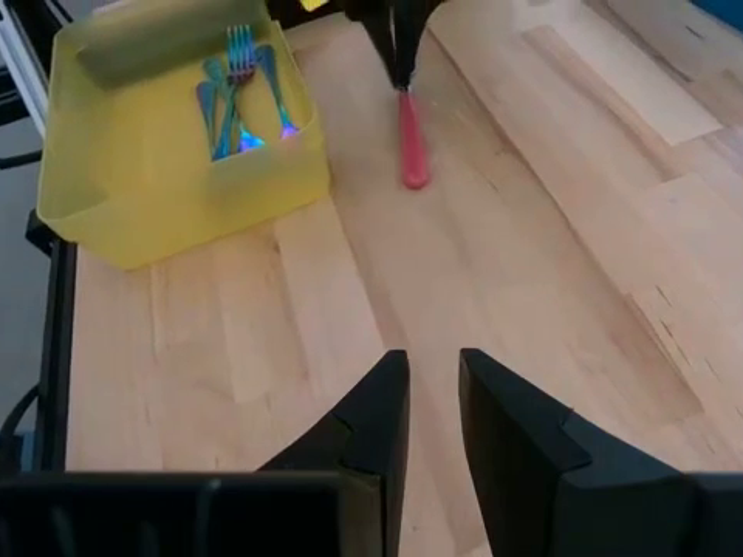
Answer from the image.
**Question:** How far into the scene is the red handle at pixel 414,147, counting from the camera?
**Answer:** approximately 379 mm

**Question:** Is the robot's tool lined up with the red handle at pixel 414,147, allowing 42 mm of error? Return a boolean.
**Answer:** true

